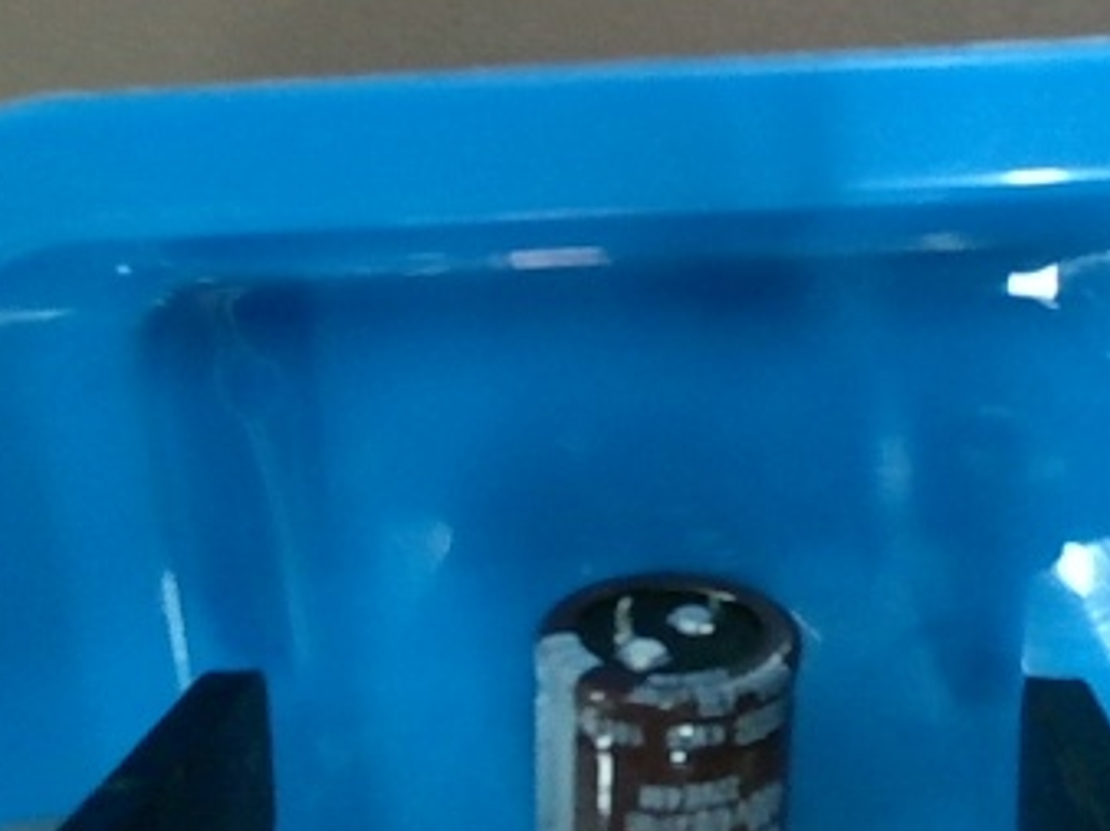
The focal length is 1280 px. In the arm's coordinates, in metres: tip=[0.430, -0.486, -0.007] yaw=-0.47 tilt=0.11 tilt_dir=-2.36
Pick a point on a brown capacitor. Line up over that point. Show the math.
Brown capacitor: at (665, 803)
Spot straight below the gripper: (643, 754)
Offset right in the image ~ 0.005 m
Offset up in the image ~ 0.012 m (measured in the arm's xy plane; from this camera angle, the point appears below the landing spot)
Image right, in the arm's axes = (cos(yaw), sin(yaw)) = (cos(-0.47), sin(-0.47)) = (0.892, -0.453)
Image up, in the arm's axes = (-sin(yaw), cos(yaw)) = (0.453, 0.892)
Move = offset right * image right + offset up * image up = 0.005 * (0.892, -0.453) + 0.012 * (0.453, 0.892) = (0.010, 0.008) m
New position = tip + move = (0.430, -0.486) + (0.010, 0.008) = (0.440, -0.478) m
Length of the move = sqrt(0.010**2 + 0.008**2) = 0.013 m
Lined up already (within 0.02 m)? 0.013 < 0.02, so yes
